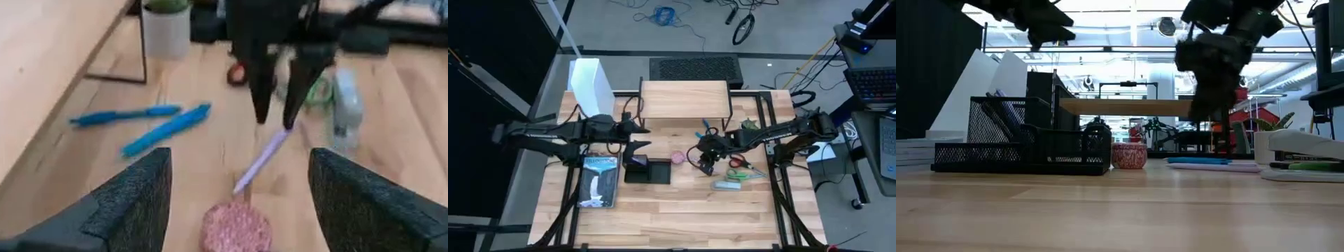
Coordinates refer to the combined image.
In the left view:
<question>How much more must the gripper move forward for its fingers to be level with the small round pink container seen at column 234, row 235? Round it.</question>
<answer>6 inches ahead.</answer>
